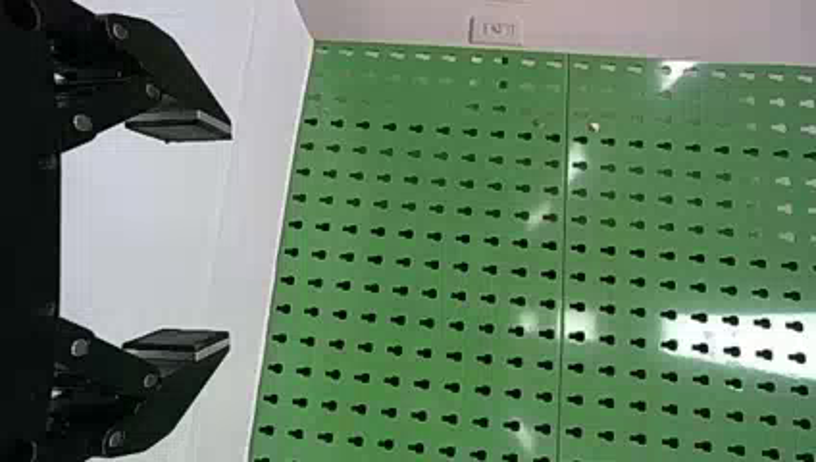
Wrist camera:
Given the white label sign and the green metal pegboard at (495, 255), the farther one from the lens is the white label sign.
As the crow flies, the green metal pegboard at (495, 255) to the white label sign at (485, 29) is 554 mm.
